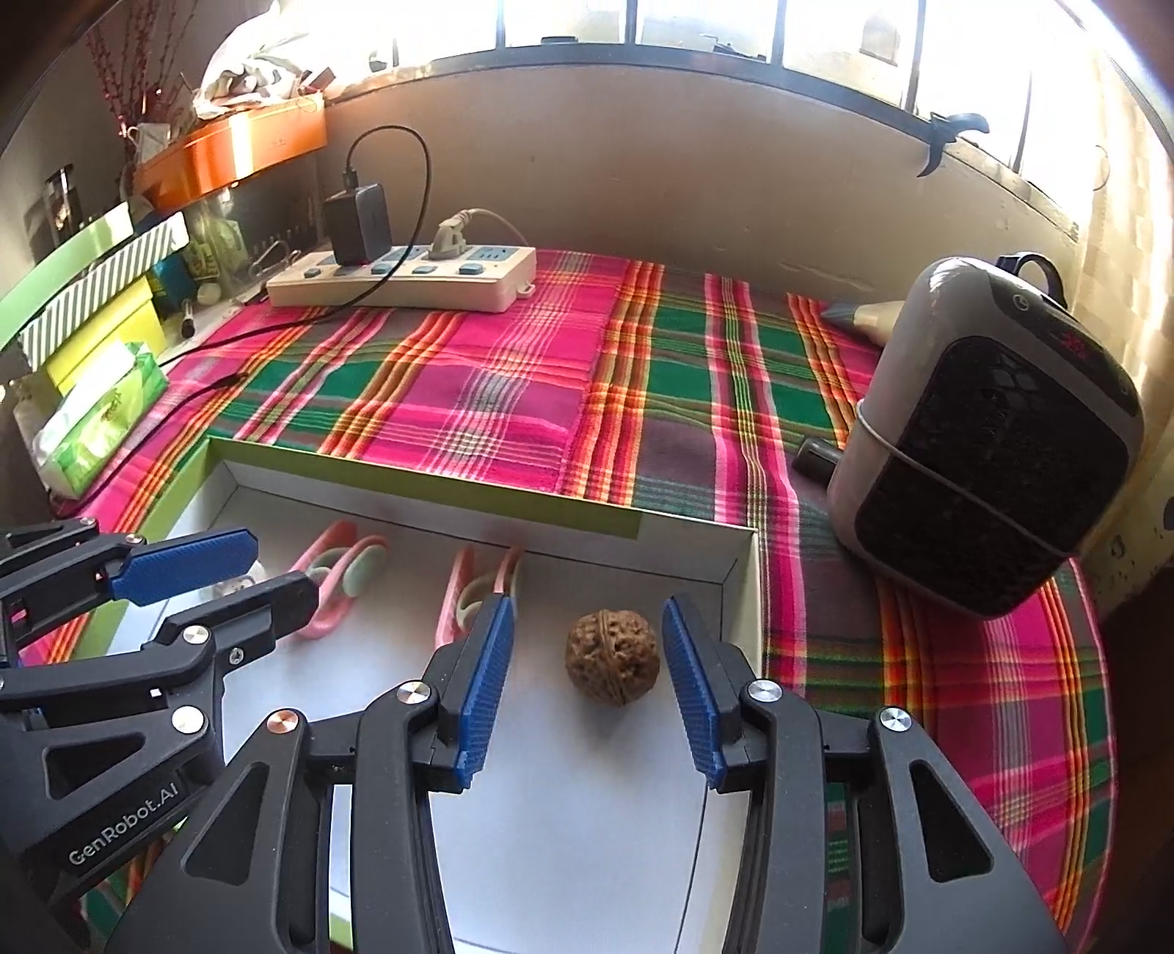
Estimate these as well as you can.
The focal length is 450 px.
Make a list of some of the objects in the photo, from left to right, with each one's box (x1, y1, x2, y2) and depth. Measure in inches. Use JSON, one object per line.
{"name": "white shallow box", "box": [82, 440, 762, 954], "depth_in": 4.2}
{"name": "white power strip", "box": [267, 245, 536, 313], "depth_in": 11.0}
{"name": "black power adapter", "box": [324, 170, 393, 266], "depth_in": 11.0}
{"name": "white plug", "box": [429, 211, 471, 260], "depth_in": 12.0}
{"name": "pink plastic clip", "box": [434, 547, 525, 648], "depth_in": 5.9}
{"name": "brown walnut", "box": [565, 610, 660, 706], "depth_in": 4.7}

